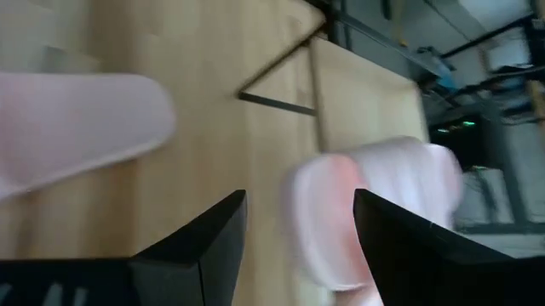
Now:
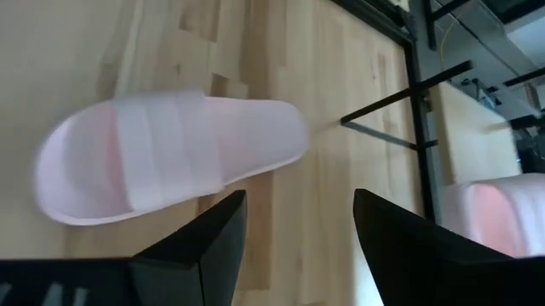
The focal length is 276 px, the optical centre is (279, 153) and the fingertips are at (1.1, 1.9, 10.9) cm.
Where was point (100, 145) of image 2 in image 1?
out of view
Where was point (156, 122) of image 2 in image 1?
out of view
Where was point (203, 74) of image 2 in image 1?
[31, 47]
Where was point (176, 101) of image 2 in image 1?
out of view
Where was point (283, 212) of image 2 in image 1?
[152, 204]
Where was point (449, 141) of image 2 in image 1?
[322, 107]
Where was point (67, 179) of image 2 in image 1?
out of view
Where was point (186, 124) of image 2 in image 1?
out of view
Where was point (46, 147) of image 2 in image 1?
out of view
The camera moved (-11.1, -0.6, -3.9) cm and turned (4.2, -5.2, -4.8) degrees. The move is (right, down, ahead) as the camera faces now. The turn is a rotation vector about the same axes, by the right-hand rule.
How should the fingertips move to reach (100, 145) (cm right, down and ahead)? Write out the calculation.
Match in image 1: out of view, so can't triangulate
Depth by eye ≈ 21.2 cm
Right of the camera ≈ -13.9 cm
Down from the camera ≈ -0.6 cm
Offset = (right, down, depth) - fingertips = (-13.9, -0.6, 21.2) - (1.1, 1.9, 10.9) = (-15.0, -2.5, 10.3) cm
Between the fingers? no
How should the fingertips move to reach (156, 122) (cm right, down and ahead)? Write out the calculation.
Match in image 1: out of view, so can't triangulate
Depth by eye ≈ 21.0 cm
Right of the camera = (x - centre x) × depth / focal length = (156 - 279) × 21.0 / 276 = -9.4 cm
Down from the camera = (y - centre y) × depth / focal length = (122 - 153) × 21.0 / 276 = -2.4 cm
Offset = (right, down, depth) - fingertips = (-9.4, -2.4, 21.0) - (1.1, 1.9, 10.9) = (-10.5, -4.3, 10.1) cm
Between the fingers? no
